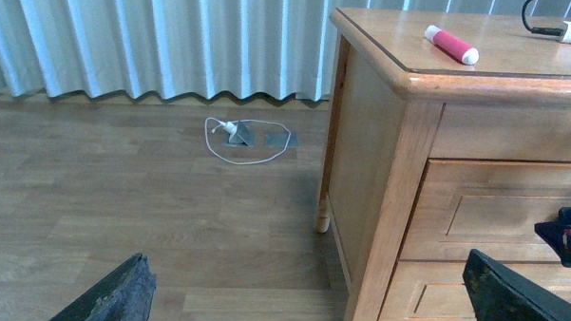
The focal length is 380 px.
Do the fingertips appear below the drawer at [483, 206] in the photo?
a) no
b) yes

b

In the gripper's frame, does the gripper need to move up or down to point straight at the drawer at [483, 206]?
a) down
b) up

a

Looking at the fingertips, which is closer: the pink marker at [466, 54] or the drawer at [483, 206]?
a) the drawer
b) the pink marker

b

